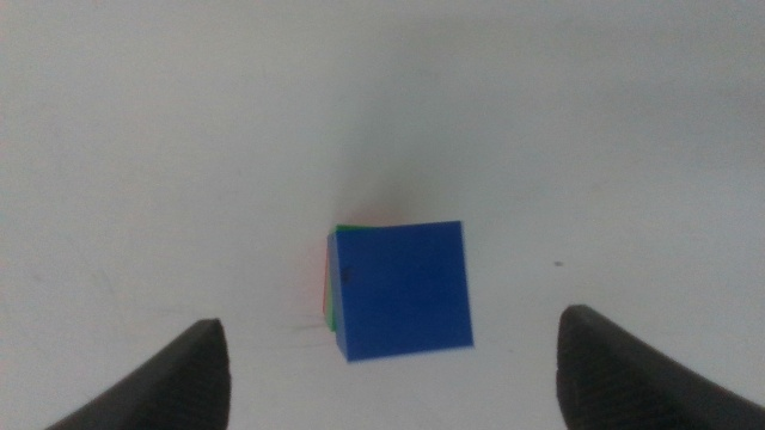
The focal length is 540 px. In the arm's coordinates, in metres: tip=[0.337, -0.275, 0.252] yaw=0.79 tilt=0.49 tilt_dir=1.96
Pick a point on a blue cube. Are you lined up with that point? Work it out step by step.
Blue cube: at (403, 290)
Where the gripper would land: (345, 315)
Gap right in the picture ≈ 0.023 m
Gap up in the picture ≈ 0.009 m
Picture right, in the arm's axes = (cos(yaw), sin(yaw)) = (cos(0.79), sin(0.79)) = (0.704, 0.710)
Picture up, in the arm's axes = (-sin(yaw), cos(yaw)) = (-0.710, 0.704)
Move = gap right × picture right + gap up × picture up = 0.023 × (0.704, 0.710) + 0.009 × (-0.710, 0.704) = (0.010, 0.023) m
Target = tip + move = (0.337, -0.275) + (0.010, 0.023) = (0.347, -0.252) m
Length of the move = √(0.010² + 0.023²) = 0.025 m
Lined up (within 0.02 m)? 0.025 ≥ 0.02, so no
